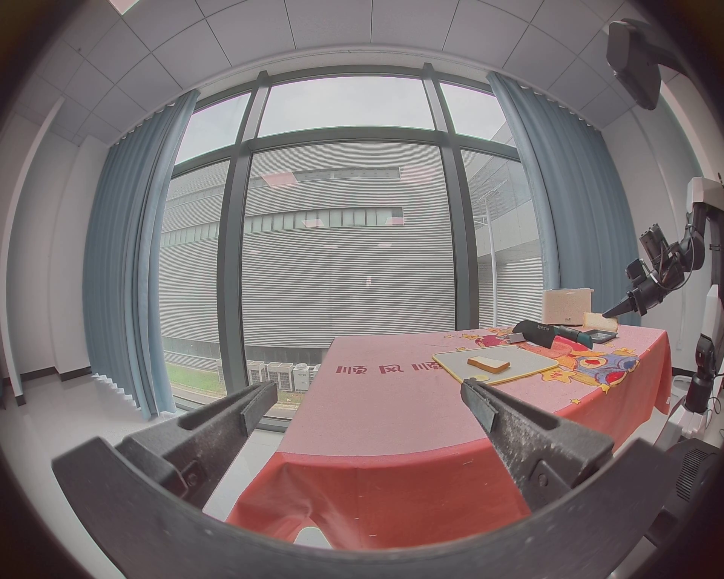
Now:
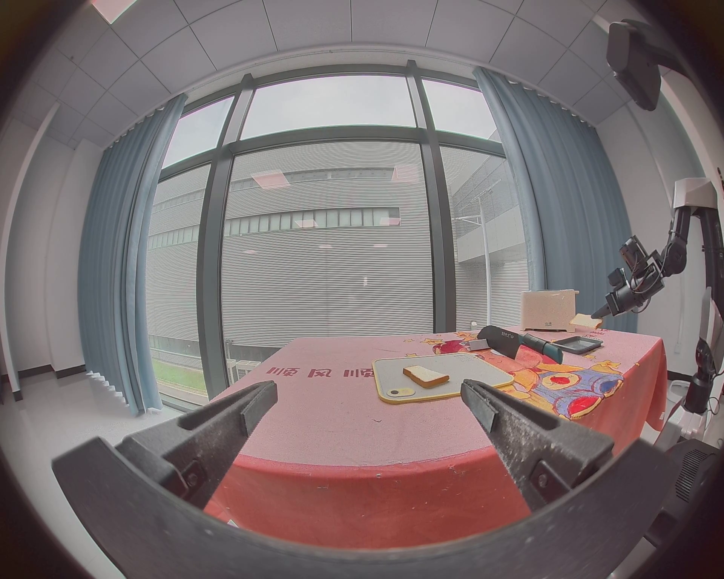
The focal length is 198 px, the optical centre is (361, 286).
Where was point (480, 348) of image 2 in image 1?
[518, 341]
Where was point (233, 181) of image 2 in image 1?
[250, 178]
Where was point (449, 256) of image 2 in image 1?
[471, 255]
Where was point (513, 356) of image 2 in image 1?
[548, 346]
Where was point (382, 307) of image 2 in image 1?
[407, 305]
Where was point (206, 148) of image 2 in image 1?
[221, 145]
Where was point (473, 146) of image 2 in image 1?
[490, 149]
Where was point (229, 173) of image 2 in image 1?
[248, 170]
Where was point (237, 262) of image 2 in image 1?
[258, 261]
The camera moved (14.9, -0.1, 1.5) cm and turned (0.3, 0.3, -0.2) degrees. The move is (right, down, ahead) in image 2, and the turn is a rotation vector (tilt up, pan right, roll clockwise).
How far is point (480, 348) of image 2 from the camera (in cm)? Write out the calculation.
Match in image 1: (518, 341)
Lens distortion: too large to triangulate
Depth by eye ≈ 49.0 cm
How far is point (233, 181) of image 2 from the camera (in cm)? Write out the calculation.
Match in image 1: (250, 178)
Lens distortion: too large to triangulate
Depth by eye ≈ 117.8 cm
